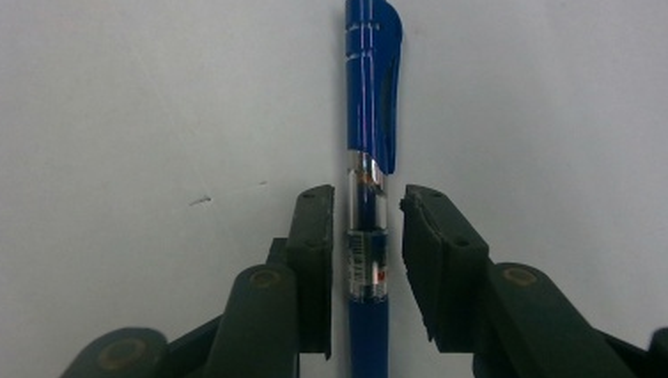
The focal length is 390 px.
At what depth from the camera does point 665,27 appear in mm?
124

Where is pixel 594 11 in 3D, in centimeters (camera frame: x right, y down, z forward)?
(8.2, -5.6, 12.2)

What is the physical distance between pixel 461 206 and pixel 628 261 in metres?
0.061

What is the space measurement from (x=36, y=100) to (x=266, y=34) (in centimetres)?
6.8

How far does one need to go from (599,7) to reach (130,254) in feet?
0.538

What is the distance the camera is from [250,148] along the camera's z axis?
0.378 feet

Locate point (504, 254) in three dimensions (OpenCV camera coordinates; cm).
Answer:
(5.5, 2.1, 12.3)

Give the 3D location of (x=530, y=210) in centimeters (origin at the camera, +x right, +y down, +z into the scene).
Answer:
(6.3, 0.7, 12.3)

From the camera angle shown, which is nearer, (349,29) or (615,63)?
(349,29)

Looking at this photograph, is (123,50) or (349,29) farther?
(123,50)

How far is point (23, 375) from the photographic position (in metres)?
0.113

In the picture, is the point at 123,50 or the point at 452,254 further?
the point at 123,50

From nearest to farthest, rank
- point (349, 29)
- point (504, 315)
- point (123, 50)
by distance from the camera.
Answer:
point (504, 315) < point (349, 29) < point (123, 50)

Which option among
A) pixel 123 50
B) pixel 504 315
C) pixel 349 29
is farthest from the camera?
pixel 123 50

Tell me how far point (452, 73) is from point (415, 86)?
0.041 feet

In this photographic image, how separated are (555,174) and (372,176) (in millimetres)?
69

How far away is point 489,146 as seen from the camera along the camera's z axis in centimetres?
12.1

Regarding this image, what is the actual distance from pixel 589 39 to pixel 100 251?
16.4cm

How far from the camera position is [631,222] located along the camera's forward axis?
0.126 m

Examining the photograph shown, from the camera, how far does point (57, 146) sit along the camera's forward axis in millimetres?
111

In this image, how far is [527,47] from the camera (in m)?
0.121

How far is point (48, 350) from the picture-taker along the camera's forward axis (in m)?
0.113

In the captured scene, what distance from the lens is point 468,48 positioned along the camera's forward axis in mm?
119
